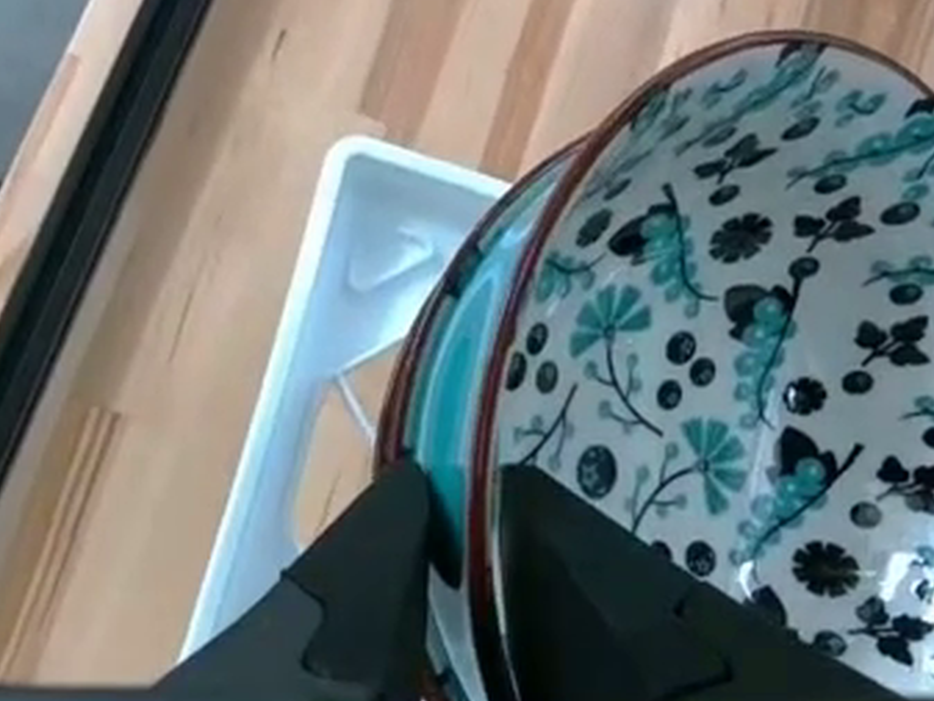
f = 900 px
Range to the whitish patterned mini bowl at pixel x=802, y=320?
Approx. 158 mm
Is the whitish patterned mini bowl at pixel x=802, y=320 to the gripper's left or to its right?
Right
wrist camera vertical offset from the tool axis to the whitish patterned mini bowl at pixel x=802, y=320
Up 8 mm
